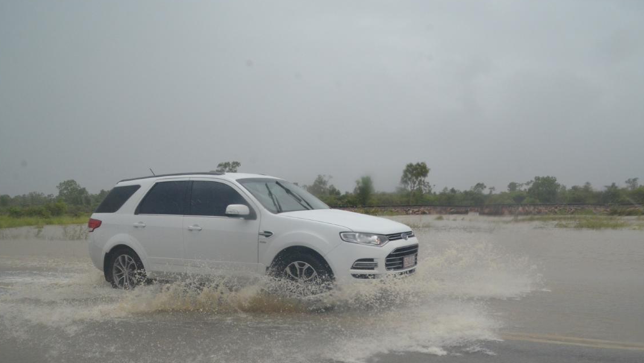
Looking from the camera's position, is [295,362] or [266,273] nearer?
[295,362]

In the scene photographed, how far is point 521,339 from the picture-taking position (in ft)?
18.4

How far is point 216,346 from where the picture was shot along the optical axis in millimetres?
5583

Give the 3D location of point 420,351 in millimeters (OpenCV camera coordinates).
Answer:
(909, 1562, 5205)

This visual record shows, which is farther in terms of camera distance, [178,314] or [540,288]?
[540,288]

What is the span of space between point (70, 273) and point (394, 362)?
29.9 feet

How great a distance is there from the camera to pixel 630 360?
4.85 meters

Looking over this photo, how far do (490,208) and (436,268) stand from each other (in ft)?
66.6

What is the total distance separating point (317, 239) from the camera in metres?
7.08

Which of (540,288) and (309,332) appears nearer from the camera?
(309,332)

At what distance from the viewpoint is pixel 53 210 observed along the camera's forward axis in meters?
39.1

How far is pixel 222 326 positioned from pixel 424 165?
2977cm

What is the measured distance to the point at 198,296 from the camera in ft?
25.8

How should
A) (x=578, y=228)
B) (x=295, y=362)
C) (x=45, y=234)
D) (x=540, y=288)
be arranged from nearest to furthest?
(x=295, y=362) < (x=540, y=288) < (x=578, y=228) < (x=45, y=234)

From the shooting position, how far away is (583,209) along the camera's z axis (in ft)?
86.2

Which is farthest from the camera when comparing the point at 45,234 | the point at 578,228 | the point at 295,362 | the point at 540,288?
the point at 45,234

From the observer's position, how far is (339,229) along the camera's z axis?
7087 millimetres

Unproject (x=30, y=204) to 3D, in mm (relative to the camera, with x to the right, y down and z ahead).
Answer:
(-20207, 1622, 39213)

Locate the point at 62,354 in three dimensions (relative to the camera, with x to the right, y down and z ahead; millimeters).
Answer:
(-2515, 1675, 5460)

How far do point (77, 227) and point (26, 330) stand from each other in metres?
26.1

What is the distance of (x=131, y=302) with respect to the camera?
7.74m

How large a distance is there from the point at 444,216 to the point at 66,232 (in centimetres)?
1801

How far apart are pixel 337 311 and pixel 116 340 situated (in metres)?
2.62
